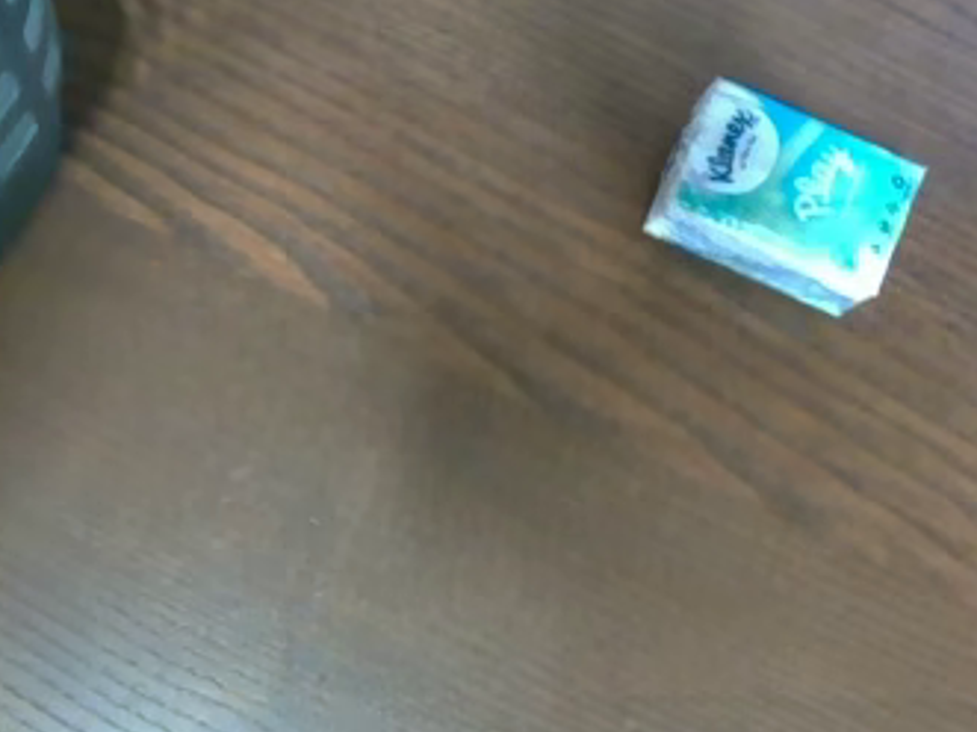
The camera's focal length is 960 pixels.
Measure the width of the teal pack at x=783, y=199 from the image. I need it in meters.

0.05 m

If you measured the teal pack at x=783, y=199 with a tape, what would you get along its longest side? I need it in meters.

0.08 m

